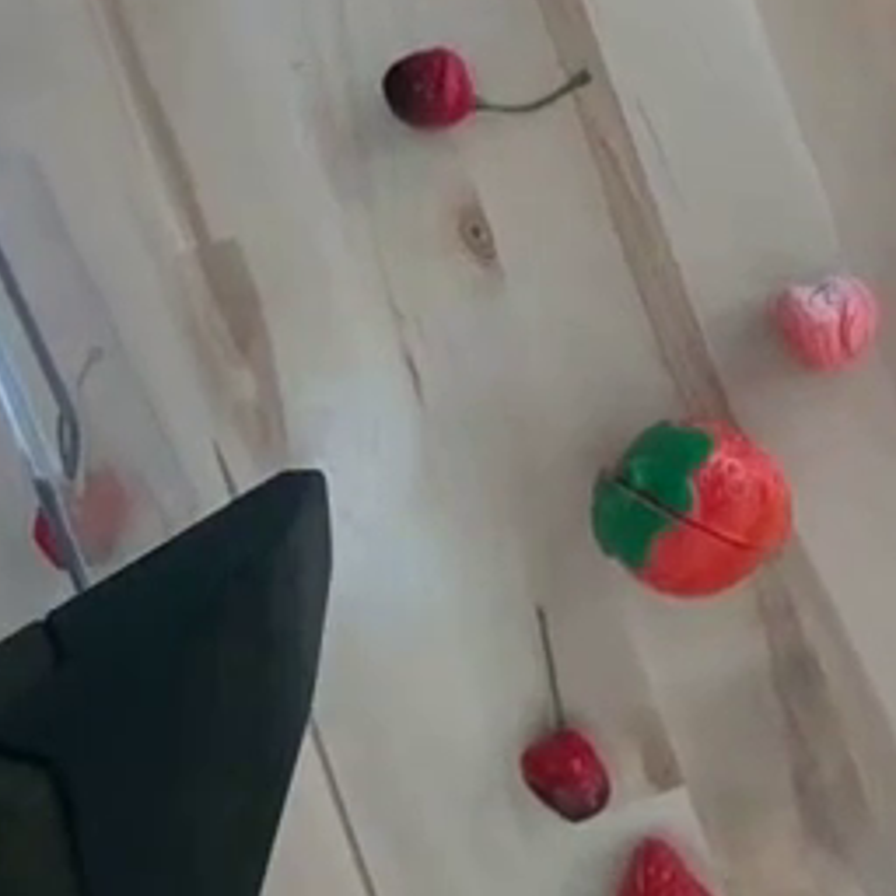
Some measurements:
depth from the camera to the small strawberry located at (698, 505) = 26.2cm
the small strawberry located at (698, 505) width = 4.1cm
